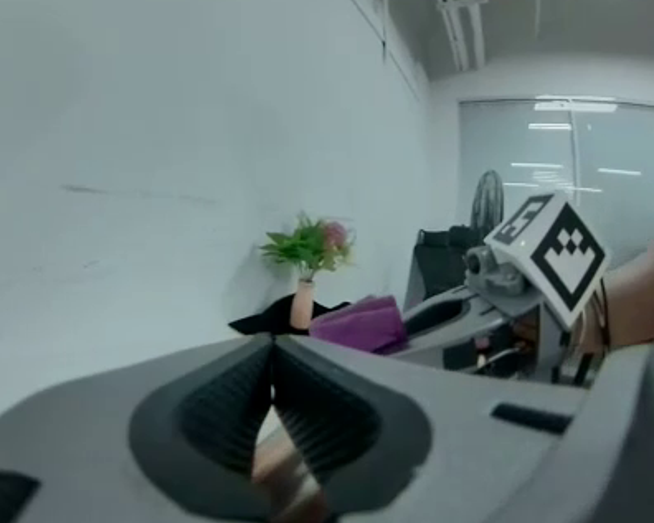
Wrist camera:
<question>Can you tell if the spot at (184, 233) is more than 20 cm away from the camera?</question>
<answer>Yep.</answer>
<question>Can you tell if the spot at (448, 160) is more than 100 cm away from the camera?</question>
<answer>Yep.</answer>
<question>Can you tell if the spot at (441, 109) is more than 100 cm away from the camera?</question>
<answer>Yep.</answer>
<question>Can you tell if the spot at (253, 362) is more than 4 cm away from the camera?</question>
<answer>Yep.</answer>
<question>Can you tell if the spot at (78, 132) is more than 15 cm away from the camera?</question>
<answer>Yep.</answer>
